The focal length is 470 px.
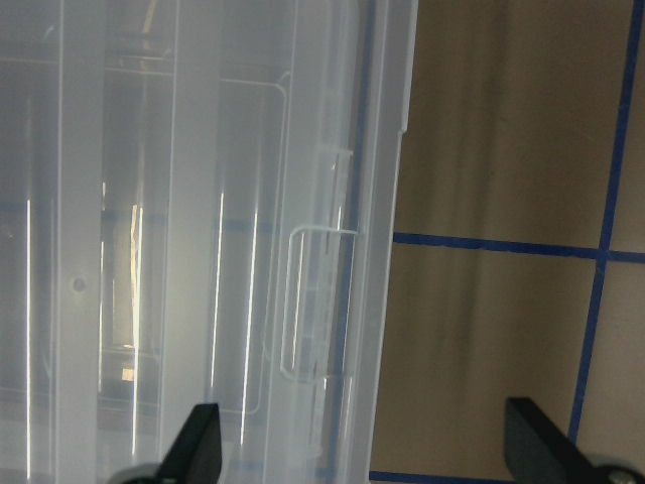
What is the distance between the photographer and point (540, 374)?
453 mm

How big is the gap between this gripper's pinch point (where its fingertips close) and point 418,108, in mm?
322

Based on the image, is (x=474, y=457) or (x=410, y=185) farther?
(x=474, y=457)

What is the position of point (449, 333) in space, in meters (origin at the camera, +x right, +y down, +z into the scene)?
(0.120, 0.087, 0.447)

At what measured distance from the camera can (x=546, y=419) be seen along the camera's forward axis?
0.128 m

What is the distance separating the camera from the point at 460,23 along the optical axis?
0.409 metres

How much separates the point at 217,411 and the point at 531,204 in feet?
1.225

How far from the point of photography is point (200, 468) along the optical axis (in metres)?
0.123

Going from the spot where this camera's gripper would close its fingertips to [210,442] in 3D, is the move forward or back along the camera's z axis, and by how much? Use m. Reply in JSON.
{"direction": "back", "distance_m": 0.027}

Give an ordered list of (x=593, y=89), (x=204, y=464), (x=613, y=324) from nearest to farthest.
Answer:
(x=204, y=464) → (x=593, y=89) → (x=613, y=324)

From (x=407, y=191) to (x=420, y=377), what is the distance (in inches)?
7.08

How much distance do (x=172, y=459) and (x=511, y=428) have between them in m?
0.097

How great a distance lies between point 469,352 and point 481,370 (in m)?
0.022

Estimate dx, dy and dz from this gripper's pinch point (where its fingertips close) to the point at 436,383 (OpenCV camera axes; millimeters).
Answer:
(97, 79, 294)

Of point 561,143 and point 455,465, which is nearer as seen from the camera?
point 561,143

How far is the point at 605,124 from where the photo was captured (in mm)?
422

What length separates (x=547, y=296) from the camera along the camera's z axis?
44.3 cm

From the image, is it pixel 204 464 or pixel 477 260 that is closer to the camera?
pixel 204 464

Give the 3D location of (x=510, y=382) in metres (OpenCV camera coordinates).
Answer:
(0.180, 0.136, 0.454)

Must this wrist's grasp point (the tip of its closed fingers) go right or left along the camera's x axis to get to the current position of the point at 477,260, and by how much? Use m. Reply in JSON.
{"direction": "right", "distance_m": 0.131}

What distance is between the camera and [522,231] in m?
0.435

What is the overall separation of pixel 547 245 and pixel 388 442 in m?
0.243

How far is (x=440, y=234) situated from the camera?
0.434 meters

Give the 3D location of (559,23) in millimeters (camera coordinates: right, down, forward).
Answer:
(207, -192, 410)

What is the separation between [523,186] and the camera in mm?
429

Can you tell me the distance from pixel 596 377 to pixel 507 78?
0.298m

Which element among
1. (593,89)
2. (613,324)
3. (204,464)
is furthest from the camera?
(613,324)
